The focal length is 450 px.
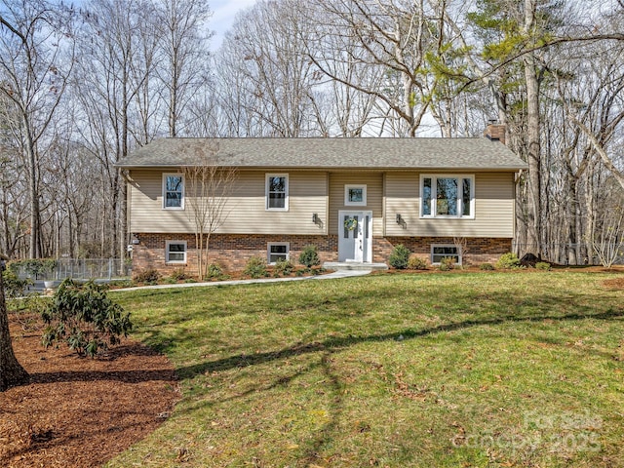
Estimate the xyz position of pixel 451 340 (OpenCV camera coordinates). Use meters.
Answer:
(2.01, 1.53, 6.49)

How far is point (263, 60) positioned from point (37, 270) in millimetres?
18299

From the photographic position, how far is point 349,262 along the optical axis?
17.3 meters

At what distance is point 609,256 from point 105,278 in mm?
18747

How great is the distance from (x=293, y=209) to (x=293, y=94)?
1372 cm

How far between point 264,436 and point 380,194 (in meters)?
14.3

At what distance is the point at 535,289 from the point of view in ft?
32.9

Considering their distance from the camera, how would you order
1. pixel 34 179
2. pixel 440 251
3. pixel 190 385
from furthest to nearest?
1. pixel 34 179
2. pixel 440 251
3. pixel 190 385

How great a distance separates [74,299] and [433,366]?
4.94 meters

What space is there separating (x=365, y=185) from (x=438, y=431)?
1426 cm

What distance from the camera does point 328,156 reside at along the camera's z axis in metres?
17.6

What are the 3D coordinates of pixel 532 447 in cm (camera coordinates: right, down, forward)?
(172, 166, 352)

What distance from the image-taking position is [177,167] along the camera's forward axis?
17.0 m

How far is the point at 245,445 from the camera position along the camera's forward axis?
3797 mm

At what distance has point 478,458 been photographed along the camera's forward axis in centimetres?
342

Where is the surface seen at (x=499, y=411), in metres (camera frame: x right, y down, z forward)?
(1.72, 1.63, 4.15)

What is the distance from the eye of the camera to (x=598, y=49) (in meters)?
12.4

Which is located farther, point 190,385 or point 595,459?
point 190,385

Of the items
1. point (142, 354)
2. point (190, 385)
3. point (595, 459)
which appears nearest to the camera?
point (595, 459)

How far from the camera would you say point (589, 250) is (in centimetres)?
2434

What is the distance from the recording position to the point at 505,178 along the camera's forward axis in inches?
659

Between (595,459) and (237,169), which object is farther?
(237,169)

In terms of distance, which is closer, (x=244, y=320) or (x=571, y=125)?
(x=244, y=320)
